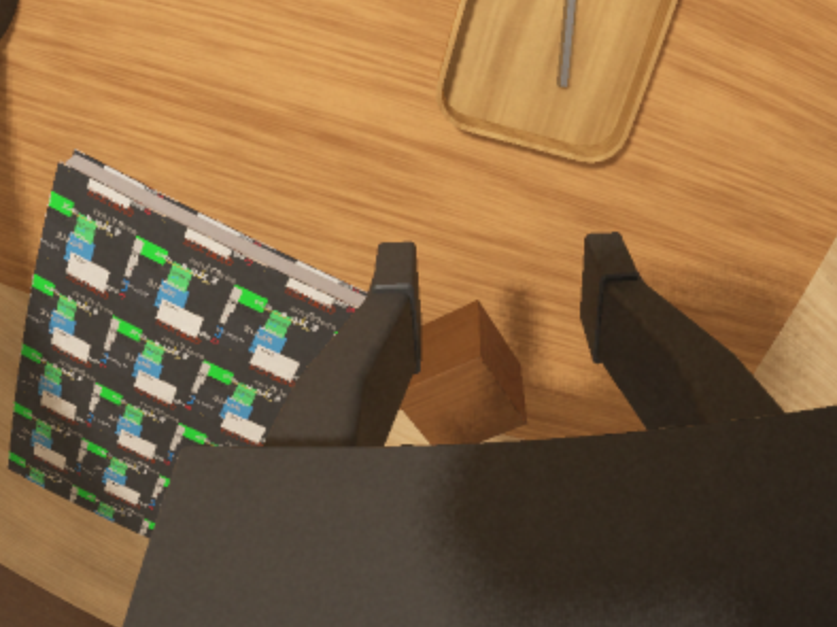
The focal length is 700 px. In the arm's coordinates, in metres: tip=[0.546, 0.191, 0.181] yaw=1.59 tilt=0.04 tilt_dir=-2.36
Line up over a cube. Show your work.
Cube: pixel (466, 381)
Going straight down, the gripper lands at: (482, 95)
Offset right in the picture ≈ -0.010 m
Offset up in the picture ≈ -0.112 m
Picture right, in the arm's axes = (cos(yaw), sin(yaw)) = (cos(1.59), sin(1.59)) = (-0.019, 1.000)
Picture up, in the arm's axes = (-sin(yaw), cos(yaw)) = (-1.000, -0.019)
Move = offset right × picture right + offset up × picture up = -0.010 × (-0.019, 1.000) + (-0.112) × (-1.000, -0.019) = (0.112, -0.008) m
Goal = tip + move = (0.546, 0.191) + (0.112, -0.008) = (0.658, 0.183) m
Length of the move = √(0.112² + (-0.008)²) = 0.112 m
Lined up before the move (within 0.02 m)? 0.112 ≥ 0.02, so no
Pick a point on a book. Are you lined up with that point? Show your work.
Book: pixel (154, 341)
Going straight down, the gripper lands at: (482, 95)
Offset right in the picture ≈ -0.163 m
Offset up in the picture ≈ -0.111 m
Picture right, in the arm's axes = (cos(yaw), sin(yaw)) = (cos(1.59), sin(1.59)) = (-0.019, 1.000)
Picture up, in the arm's axes = (-sin(yaw), cos(yaw)) = (-1.000, -0.019)
Move = offset right × picture right + offset up × picture up = -0.163 × (-0.019, 1.000) + (-0.111) × (-1.000, -0.019) = (0.114, -0.161) m
Goal = tip + move = (0.546, 0.191) + (0.114, -0.161) = (0.660, 0.030) m
Length of the move = √(0.114² + (-0.161)²) = 0.197 m
Lined up (within 0.02 m)? 0.197 ≥ 0.02, so no
